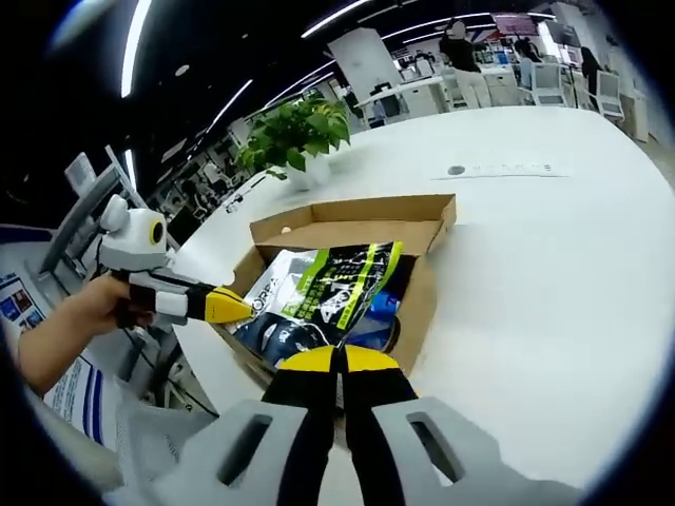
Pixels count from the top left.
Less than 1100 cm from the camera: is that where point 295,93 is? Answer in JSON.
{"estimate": true}

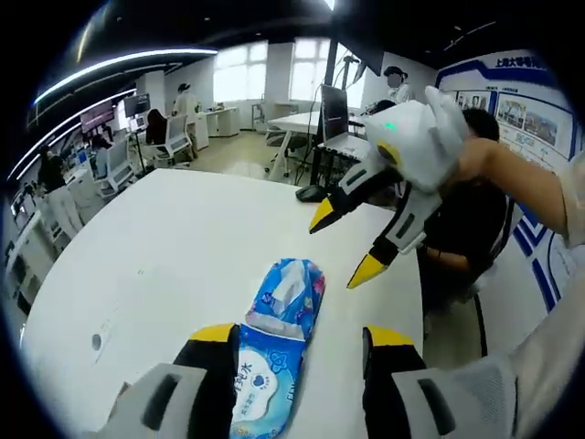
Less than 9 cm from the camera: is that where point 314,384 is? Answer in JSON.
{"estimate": false}

